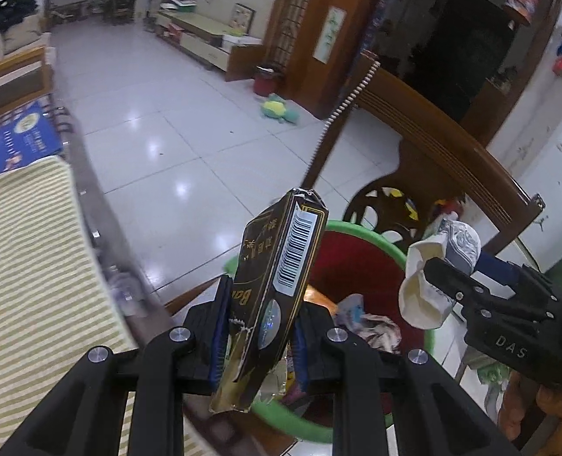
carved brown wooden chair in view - True
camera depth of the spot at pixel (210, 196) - 132 cm
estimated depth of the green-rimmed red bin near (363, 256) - 34 cm
